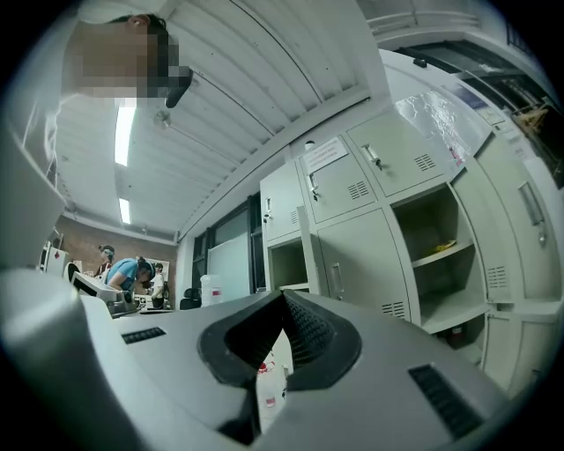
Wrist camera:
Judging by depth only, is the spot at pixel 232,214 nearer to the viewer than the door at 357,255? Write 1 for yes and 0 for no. 0
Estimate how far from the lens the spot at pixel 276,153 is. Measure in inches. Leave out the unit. 63.8
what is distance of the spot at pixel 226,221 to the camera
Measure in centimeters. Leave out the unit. 279.1
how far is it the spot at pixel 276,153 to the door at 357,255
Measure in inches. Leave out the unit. 63.9
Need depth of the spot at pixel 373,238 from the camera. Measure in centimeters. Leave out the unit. 40.4
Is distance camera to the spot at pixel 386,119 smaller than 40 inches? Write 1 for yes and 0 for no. 1
